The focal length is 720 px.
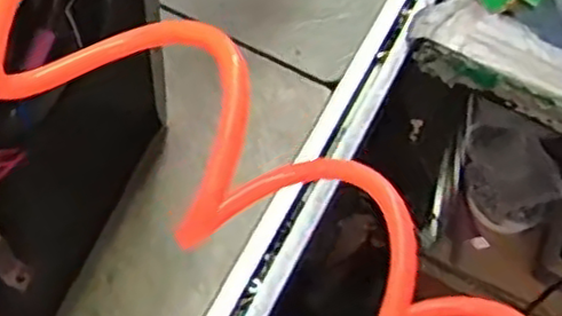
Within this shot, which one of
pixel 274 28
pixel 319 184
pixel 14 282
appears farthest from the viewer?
pixel 274 28

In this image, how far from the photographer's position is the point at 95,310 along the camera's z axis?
0.515 m

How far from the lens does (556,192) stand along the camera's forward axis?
895 mm

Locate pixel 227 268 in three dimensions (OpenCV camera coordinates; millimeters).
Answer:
(-42, 84, 557)

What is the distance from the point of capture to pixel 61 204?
50.5 centimetres

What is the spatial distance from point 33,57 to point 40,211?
0.536ft

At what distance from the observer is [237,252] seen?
0.560m

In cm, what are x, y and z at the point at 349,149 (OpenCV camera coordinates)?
(5.5, -0.7, 59.5)

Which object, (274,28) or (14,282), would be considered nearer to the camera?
(14,282)

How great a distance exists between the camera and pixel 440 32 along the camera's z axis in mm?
622

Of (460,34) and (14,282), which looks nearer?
(14,282)

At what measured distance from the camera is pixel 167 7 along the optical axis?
2.057 feet

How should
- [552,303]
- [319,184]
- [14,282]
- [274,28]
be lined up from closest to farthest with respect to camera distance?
[14,282] < [319,184] < [274,28] < [552,303]

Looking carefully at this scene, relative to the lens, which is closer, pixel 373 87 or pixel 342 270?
pixel 373 87

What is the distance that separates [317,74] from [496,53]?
0.150m

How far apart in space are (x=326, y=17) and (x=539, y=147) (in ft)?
1.250

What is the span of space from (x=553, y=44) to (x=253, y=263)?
319mm

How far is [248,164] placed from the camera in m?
0.586

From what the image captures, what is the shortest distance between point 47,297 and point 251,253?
0.497 feet

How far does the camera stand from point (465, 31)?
62.1 cm

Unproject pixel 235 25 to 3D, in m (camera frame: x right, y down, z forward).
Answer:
(-0.041, -0.119, 0.643)

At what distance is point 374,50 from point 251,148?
14.9 centimetres

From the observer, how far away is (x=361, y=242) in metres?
0.964
